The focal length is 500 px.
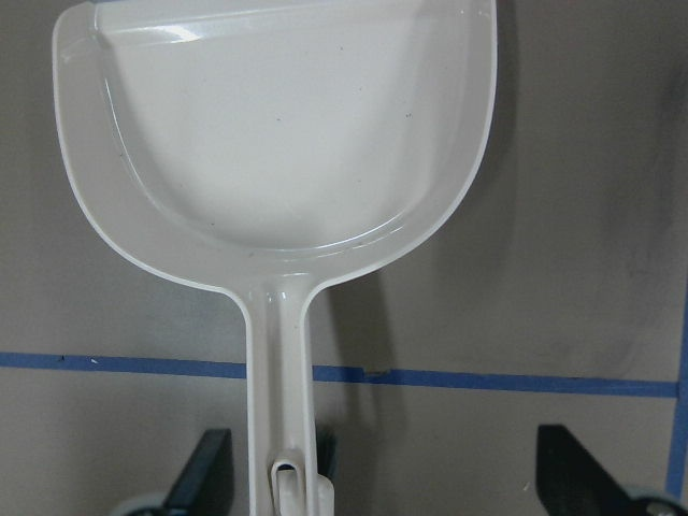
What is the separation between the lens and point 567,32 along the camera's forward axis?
25.5cm

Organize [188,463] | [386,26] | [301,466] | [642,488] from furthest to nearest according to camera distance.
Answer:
[642,488] > [386,26] > [301,466] > [188,463]

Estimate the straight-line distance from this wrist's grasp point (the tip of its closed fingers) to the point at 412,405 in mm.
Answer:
131

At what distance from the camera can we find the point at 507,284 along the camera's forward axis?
0.274 meters

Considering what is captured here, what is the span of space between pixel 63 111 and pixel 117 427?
18.5 cm

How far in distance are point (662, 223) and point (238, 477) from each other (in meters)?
0.280

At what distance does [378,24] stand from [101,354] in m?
0.244

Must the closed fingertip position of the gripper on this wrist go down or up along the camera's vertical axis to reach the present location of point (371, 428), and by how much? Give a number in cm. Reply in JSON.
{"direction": "down", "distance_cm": 4.0}

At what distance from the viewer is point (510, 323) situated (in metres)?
0.277

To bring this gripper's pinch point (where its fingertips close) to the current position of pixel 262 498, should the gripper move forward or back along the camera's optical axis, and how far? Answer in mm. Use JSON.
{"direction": "forward", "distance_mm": 52}

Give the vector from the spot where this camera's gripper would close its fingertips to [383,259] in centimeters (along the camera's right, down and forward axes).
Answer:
(0.7, -5.8, 9.2)

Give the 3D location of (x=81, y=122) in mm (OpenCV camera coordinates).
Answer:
(-142, -74, 269)

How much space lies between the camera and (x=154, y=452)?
301 mm

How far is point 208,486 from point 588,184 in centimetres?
23.6

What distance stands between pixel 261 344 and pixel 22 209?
0.568 ft

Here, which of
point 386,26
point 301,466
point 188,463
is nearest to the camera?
point 188,463

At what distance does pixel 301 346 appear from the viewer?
232 mm

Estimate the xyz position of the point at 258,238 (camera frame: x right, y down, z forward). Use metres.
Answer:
(-0.048, -0.012, 0.279)

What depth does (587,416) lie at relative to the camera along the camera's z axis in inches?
11.04

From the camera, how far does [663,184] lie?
0.857 ft

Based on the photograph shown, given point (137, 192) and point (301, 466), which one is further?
point (137, 192)

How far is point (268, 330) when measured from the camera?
23.3 centimetres

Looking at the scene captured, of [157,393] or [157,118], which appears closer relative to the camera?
[157,118]

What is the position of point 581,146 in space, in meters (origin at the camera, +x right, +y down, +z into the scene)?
(0.124, -0.059, 0.262)

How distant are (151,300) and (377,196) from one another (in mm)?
144

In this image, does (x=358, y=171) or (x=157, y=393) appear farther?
(x=157, y=393)

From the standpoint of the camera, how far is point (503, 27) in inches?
10.12
